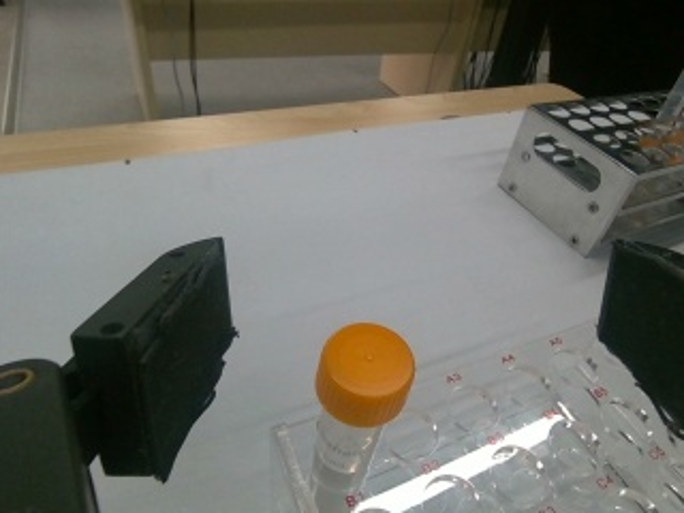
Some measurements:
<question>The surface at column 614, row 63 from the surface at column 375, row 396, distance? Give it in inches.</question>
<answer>Around 58.5 inches.</answer>
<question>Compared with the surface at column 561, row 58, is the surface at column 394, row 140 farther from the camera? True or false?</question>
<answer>False.</answer>
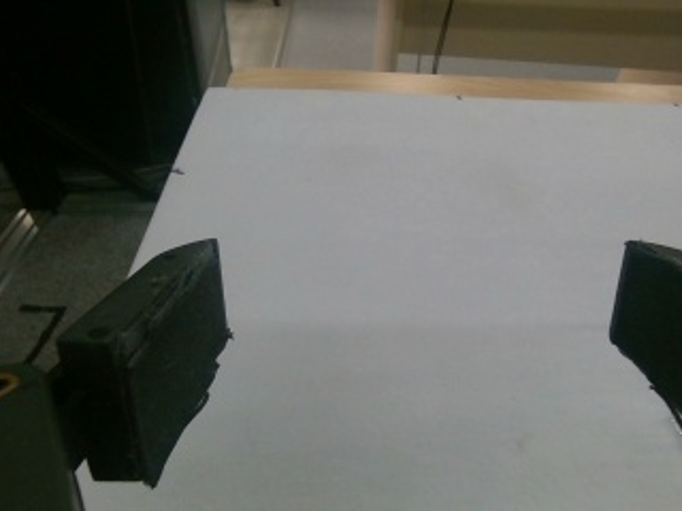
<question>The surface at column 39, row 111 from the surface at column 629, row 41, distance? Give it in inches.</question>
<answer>Around 67.6 inches.</answer>
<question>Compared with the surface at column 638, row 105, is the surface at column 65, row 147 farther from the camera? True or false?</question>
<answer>True.</answer>
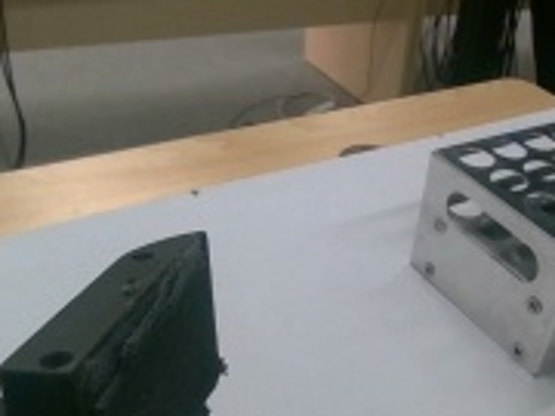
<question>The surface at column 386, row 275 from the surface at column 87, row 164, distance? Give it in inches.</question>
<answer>Around 9.2 inches.</answer>
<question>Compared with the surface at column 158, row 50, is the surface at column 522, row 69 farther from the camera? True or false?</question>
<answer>False.</answer>
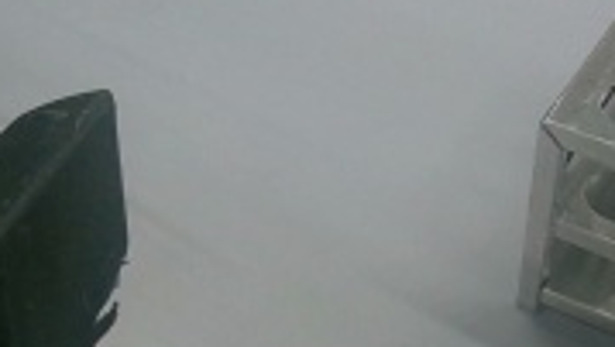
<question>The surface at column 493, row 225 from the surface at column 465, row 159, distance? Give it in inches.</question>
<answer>Around 1.2 inches.</answer>
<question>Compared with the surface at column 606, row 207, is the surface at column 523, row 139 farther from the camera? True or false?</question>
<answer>True.</answer>
